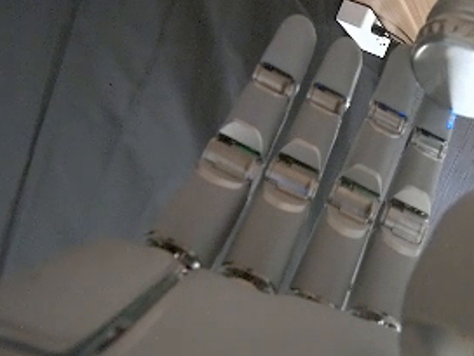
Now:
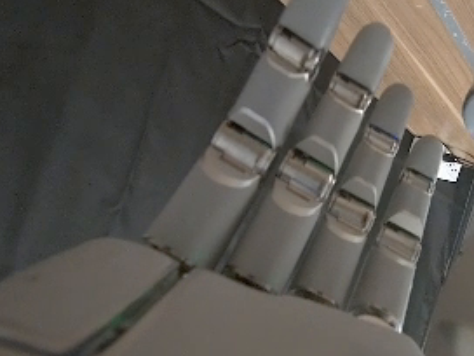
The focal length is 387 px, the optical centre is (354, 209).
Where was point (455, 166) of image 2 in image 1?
[384, 41]
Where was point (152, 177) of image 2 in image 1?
[2, 20]
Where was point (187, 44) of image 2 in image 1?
out of view
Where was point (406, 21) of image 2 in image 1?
out of view
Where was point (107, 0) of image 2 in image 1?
out of view
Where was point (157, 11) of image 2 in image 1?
out of view
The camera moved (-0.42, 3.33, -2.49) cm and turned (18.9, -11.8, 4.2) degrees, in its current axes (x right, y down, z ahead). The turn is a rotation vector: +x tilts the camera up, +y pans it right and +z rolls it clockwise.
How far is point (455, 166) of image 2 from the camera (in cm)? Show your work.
In image 1: (384, 41)
Lens distortion: small, but non-square pixels can throw off triangulation
Estimated depth ≈ 95.4 cm
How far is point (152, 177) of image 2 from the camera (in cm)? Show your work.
In image 1: (2, 20)
Lens distortion: small, but non-square pixels can throw off triangulation
Estimated depth ≈ 50.9 cm
